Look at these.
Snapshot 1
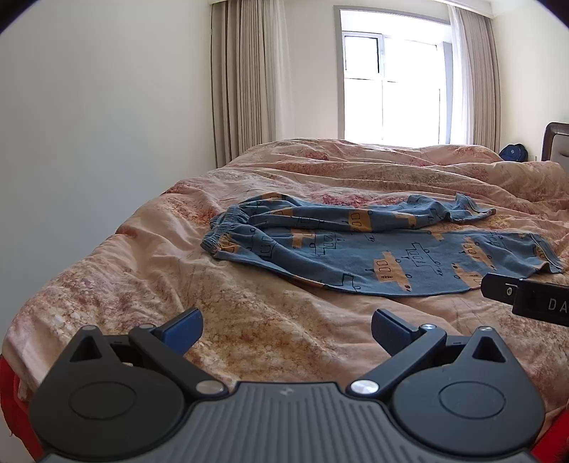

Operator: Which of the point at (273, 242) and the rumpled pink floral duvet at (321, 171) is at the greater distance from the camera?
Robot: rumpled pink floral duvet at (321, 171)
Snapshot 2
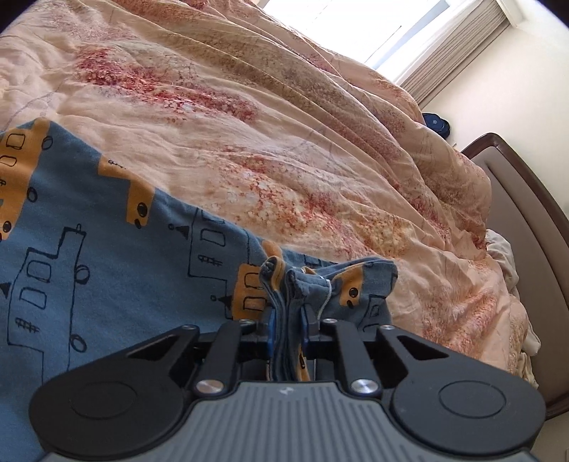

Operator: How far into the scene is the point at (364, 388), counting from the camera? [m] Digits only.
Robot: 0.06
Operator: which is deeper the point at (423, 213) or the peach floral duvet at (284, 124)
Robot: point at (423, 213)
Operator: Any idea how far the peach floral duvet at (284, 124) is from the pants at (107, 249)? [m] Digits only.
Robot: 0.28
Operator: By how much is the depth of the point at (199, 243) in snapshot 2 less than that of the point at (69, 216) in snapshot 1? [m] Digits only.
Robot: 0.85
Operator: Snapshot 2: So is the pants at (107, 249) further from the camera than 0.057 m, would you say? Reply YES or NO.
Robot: YES.
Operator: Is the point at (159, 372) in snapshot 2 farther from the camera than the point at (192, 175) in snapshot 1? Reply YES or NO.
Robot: NO.
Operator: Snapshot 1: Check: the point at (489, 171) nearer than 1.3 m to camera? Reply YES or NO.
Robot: YES.
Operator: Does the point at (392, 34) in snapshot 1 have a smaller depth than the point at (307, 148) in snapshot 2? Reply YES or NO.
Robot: NO.
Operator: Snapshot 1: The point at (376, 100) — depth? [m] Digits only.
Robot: 2.83
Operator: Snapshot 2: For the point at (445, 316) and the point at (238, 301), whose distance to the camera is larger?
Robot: point at (445, 316)
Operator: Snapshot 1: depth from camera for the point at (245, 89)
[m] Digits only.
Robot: 2.29
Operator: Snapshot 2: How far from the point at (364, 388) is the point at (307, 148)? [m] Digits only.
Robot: 0.31
